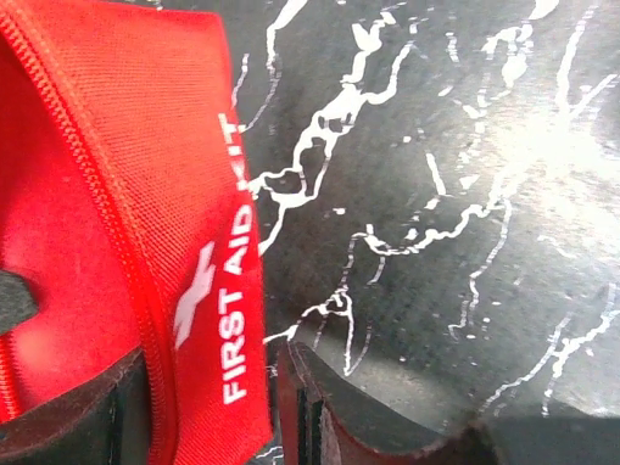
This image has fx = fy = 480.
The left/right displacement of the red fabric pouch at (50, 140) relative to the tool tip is 1.6 inches left.
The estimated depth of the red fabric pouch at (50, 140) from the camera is 4.6 inches.
